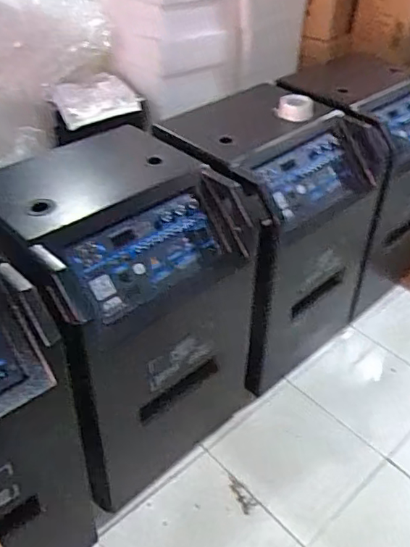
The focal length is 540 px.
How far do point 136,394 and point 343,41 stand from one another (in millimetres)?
1982

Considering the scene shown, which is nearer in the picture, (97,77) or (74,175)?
(74,175)

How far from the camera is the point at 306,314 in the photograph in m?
1.79

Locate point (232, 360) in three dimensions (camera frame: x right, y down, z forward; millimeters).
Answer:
(84, 261, 1625)

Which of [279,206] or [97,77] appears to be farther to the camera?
[97,77]

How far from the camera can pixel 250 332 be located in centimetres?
159.7

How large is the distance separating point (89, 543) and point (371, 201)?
1.26 m

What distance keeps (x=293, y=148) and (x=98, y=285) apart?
2.434 feet

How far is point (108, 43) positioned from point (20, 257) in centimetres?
137.7

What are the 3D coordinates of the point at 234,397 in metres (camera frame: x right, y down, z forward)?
(0.094, 0.393, 1.720)

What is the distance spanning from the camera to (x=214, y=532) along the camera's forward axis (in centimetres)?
150.4

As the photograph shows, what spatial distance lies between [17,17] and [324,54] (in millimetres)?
1391

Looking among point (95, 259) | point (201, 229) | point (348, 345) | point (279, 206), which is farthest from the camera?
point (348, 345)

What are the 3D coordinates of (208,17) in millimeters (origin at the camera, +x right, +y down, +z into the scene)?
(16, -1038, 2147)

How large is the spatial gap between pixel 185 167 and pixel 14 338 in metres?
0.58

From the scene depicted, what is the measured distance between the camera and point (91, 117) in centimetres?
214.6

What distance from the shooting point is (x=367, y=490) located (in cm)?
159.3

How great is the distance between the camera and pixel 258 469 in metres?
1.65

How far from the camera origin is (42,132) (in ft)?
6.79

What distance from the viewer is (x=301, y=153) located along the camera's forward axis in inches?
61.49

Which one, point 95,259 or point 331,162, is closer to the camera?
point 95,259

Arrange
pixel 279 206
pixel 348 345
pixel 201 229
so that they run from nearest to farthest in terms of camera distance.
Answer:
pixel 201 229 → pixel 279 206 → pixel 348 345

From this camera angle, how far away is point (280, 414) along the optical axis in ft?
5.82
